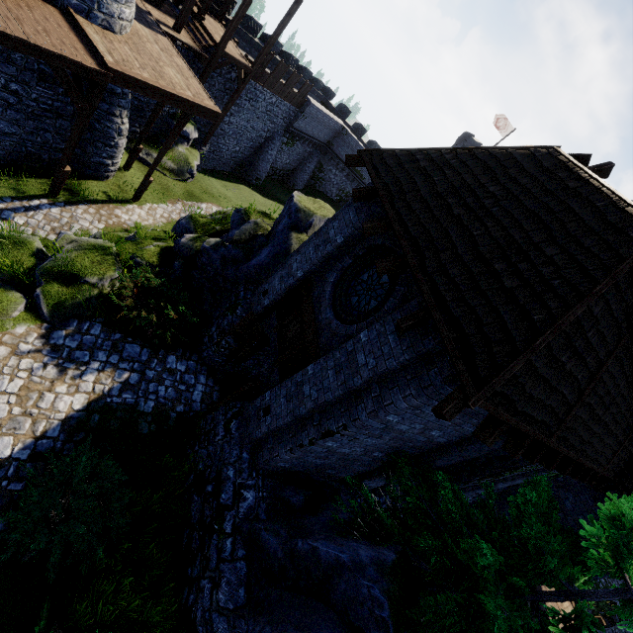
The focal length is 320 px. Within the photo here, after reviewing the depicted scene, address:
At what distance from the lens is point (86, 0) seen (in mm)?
10023

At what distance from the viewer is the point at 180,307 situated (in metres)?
9.30

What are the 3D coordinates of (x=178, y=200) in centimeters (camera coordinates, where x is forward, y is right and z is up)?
(1886, -822, 692)

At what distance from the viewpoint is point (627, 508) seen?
181 inches

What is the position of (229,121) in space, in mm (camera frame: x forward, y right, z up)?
(24234, -6627, 14957)

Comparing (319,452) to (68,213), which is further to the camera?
(68,213)

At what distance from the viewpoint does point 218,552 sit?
248 inches

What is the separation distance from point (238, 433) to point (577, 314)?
23.1 feet

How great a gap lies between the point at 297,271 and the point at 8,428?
23.9ft

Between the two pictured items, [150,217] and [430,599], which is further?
[150,217]

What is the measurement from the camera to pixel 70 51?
9055 millimetres

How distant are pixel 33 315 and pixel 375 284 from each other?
874 cm

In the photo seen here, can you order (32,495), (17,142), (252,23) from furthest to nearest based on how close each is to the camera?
1. (252,23)
2. (17,142)
3. (32,495)

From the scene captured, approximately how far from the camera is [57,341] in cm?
809

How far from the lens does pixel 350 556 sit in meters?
5.27

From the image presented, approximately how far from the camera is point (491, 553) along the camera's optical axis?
4605 millimetres

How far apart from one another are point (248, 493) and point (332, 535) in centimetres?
203

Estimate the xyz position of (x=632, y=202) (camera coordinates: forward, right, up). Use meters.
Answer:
(5.36, 5.35, 1.93)

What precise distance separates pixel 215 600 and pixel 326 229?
839 cm

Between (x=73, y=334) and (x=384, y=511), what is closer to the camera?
(x=384, y=511)

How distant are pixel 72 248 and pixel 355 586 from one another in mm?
10950

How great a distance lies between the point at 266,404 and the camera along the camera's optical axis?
7.50 metres

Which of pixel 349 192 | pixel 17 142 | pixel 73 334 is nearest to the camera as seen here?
pixel 73 334
